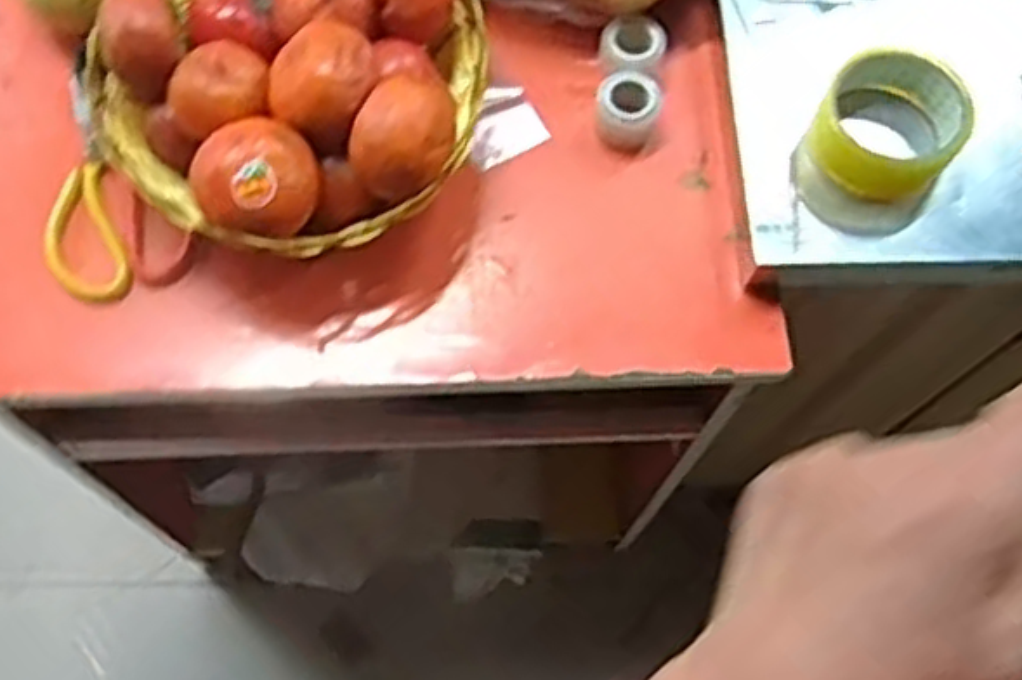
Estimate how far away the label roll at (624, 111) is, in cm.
72.2
